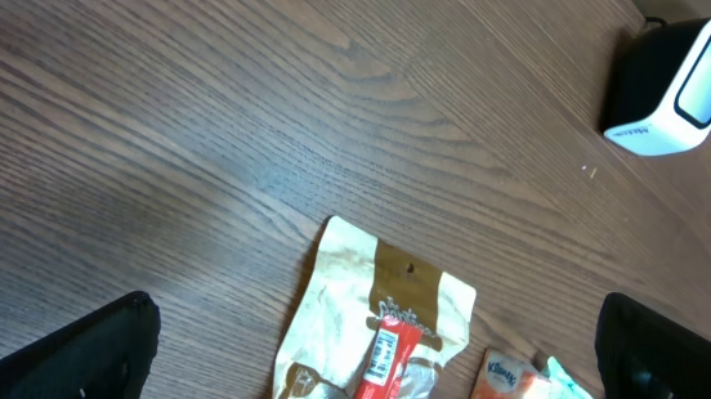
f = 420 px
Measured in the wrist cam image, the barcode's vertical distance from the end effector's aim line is 0.16 m down.
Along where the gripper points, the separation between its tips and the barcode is 0.12 m.
